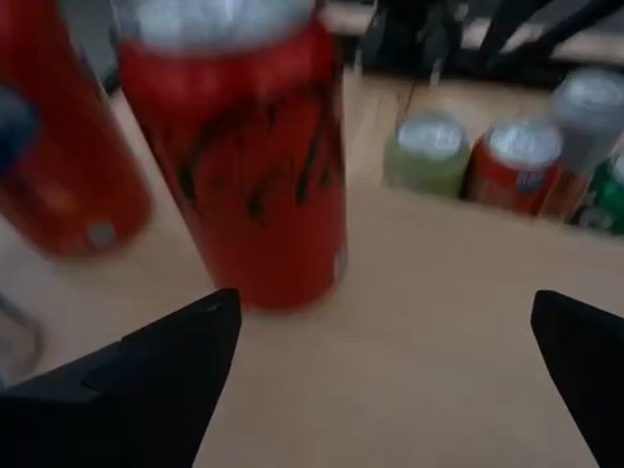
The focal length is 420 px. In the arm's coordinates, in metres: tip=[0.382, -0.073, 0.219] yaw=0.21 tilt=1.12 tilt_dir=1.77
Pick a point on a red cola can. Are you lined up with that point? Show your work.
Red cola can: at (229, 66)
Going straight down, the gripper lands at: (375, 413)
Offset right in the image ≈ -0.042 m
Offset up in the image ≈ 0.046 m
Image right, in the arm's axes = (cos(yaw), sin(yaw)) = (cos(0.21), sin(0.21)) = (0.978, 0.208)
Image up, in the arm's axes = (-sin(yaw), cos(yaw)) = (-0.208, 0.978)
Move = offset right × image right + offset up × image up = -0.042 × (0.978, 0.208) + 0.046 × (-0.208, 0.978) = (-0.051, 0.036) m
Target = tip + move = (0.382, -0.073) + (-0.051, 0.036) = (0.331, -0.037) m
Distance to move = √((-0.051)² + 0.036²) = 0.062 m
Lined up (within 0.02 m)? 0.062 ≥ 0.02, so no
